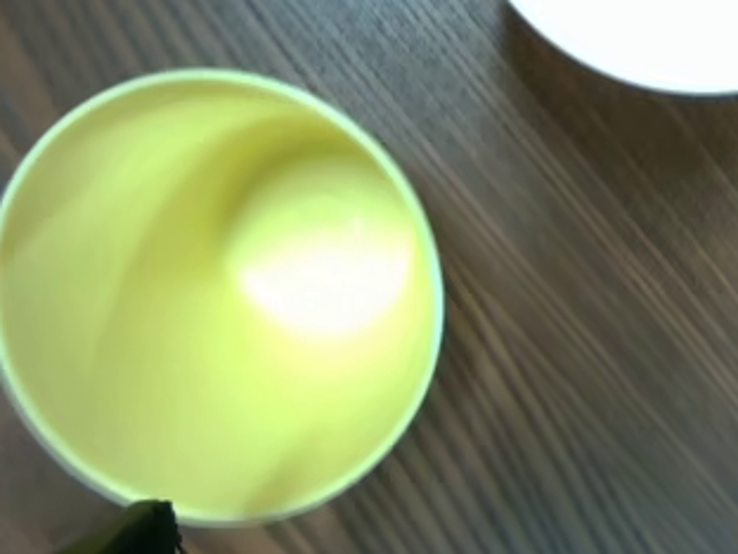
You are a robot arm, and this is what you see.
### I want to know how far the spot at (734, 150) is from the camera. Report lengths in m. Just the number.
0.190

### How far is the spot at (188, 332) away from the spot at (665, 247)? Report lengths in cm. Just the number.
12.3

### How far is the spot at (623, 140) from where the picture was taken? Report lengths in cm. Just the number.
19.4

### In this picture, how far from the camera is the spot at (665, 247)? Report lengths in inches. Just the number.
7.8

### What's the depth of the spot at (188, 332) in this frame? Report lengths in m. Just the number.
0.187

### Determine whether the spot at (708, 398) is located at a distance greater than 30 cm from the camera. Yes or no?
No.

